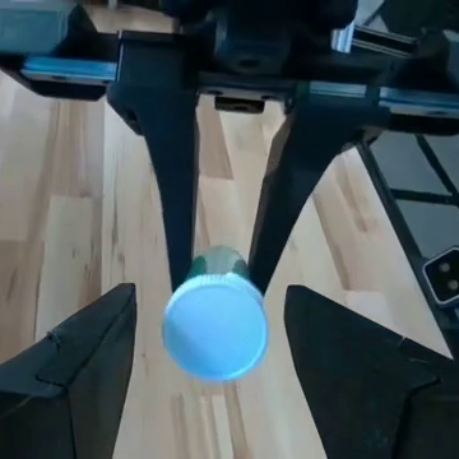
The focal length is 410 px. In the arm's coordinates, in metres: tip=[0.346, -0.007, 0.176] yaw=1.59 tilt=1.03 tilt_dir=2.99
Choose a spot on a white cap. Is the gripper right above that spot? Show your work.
White cap: at (213, 329)
Going straight down, the gripper lands at: (217, 307)
Gap right in the image ≈ 0.000 m
Gap up in the image ≈ -0.004 m
Image right, in the arm's axes = (cos(yaw), sin(yaw)) = (cos(1.59), sin(1.59)) = (-0.019, 1.000)
Image up, in the arm's axes = (-sin(yaw), cos(yaw)) = (-1.000, -0.019)
Move = gap right * image right + gap up * image up = 0.000 * (-0.019, 1.000) + (-0.004) * (-1.000, -0.019) = (0.004, 0.000) m
Target = tip + move = (0.346, -0.007) + (0.004, 0.000) = (0.350, -0.007) m
Distance to move = sqrt(0.004^2 + 0.000^2) = 0.004 m
Lined up (within 0.02 m)? 0.004 < 0.02, so yes
